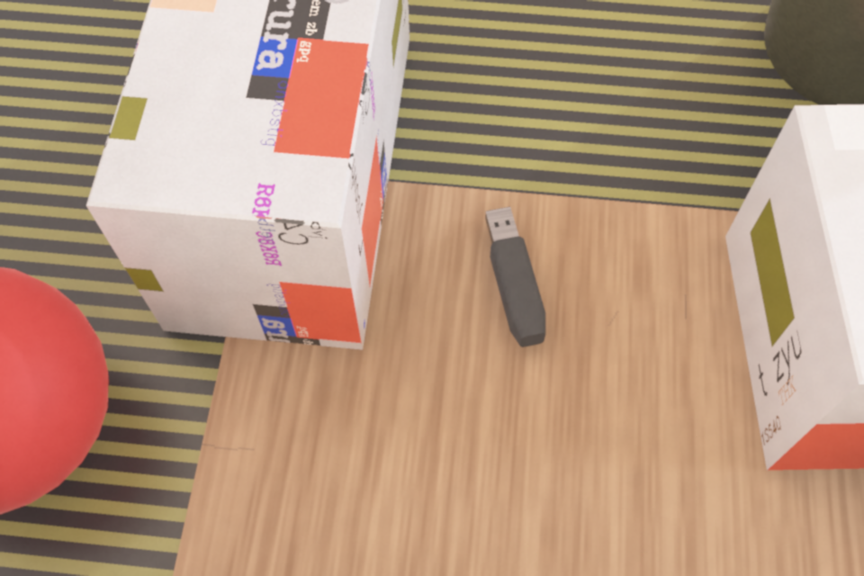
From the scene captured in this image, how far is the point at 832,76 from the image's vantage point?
316 millimetres

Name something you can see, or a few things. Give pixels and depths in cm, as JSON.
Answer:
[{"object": "plug", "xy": [516, 279], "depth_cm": 28.9}]

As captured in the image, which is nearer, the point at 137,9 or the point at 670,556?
the point at 670,556

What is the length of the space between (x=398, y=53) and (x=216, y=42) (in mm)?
78

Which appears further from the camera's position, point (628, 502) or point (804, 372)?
point (628, 502)

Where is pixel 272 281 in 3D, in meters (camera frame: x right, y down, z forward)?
(-0.042, -0.002, 0.255)

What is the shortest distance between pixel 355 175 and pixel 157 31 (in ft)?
0.217

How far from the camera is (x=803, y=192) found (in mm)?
243

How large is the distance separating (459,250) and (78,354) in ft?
0.392

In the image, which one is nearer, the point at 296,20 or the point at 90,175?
the point at 296,20

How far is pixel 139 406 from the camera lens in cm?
28.4

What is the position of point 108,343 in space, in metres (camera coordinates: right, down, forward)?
(-0.098, 0.017, 0.293)

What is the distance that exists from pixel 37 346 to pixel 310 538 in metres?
0.089

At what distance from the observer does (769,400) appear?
0.883 ft

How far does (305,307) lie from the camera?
26.7 cm

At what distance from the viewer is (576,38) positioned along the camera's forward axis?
1.134 ft

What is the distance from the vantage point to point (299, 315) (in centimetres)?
27.3

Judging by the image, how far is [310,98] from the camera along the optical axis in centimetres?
24.2
